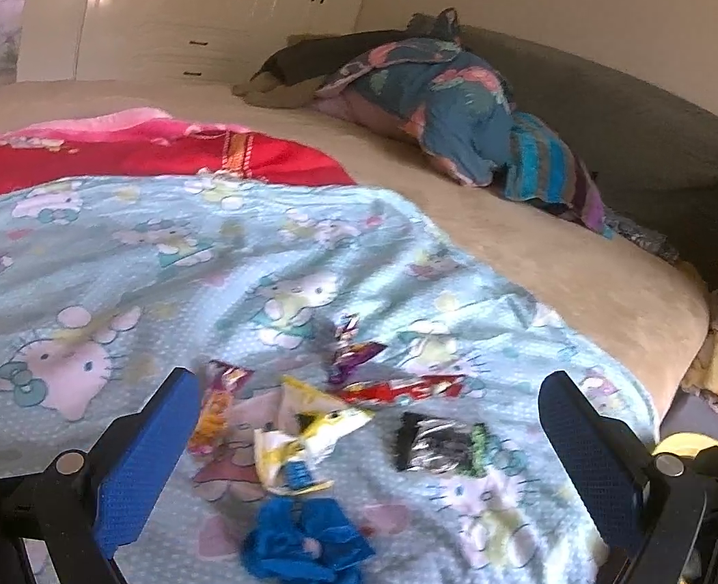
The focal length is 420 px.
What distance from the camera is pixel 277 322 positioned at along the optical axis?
381mm

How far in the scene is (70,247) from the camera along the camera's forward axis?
1.188 ft

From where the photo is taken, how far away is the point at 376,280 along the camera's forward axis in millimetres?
479

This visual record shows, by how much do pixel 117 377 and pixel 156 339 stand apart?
0.143ft

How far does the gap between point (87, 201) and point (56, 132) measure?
0.362 m

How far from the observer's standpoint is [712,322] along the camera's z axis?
2.832 feet

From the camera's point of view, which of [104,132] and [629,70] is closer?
[104,132]

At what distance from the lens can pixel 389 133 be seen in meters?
1.363

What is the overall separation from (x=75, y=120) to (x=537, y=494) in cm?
95.5

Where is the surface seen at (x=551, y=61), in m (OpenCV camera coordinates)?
(0.882, -1.037, 1.560)

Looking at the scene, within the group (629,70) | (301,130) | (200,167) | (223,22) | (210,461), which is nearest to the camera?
(210,461)

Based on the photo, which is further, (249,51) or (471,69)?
(249,51)

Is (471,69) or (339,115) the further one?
(339,115)

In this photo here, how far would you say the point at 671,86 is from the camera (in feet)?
4.199

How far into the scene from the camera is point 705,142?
43.69 inches

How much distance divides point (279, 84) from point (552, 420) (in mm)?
1604

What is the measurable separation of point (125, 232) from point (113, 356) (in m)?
0.200

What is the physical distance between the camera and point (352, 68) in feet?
4.474

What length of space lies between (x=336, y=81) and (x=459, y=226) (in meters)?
0.905

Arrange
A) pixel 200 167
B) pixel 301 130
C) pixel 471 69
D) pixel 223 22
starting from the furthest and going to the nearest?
pixel 223 22
pixel 301 130
pixel 471 69
pixel 200 167

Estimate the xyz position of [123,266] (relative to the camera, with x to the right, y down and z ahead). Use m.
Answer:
(-0.232, -0.021, 0.366)

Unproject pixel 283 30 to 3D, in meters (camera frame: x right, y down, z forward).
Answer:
(-0.529, -1.768, 2.430)

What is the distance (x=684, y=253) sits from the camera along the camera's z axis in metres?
1.213
